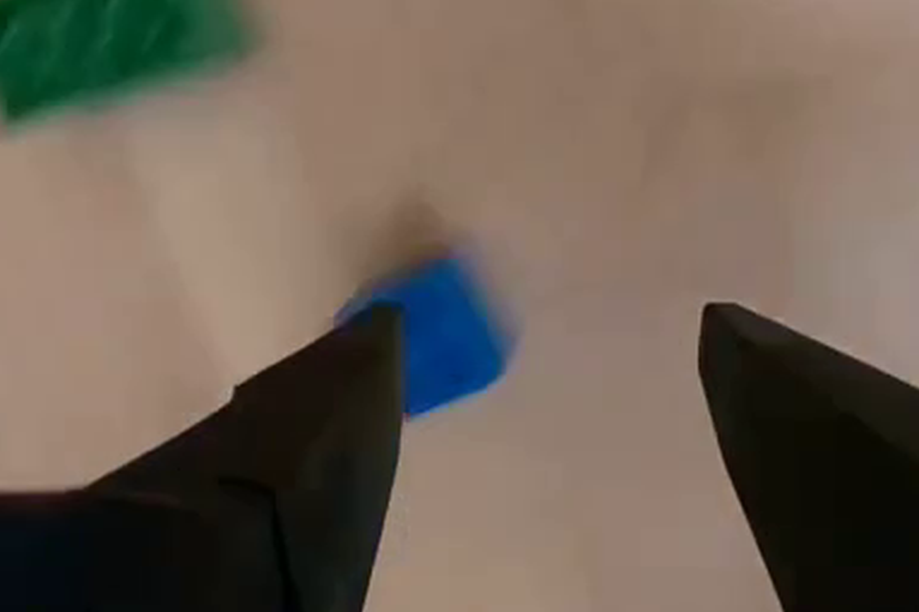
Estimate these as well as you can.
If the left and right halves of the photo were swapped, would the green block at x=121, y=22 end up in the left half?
no
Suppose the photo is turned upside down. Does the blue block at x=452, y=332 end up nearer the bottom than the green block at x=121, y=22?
no
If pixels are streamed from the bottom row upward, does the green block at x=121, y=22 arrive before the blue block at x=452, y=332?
no
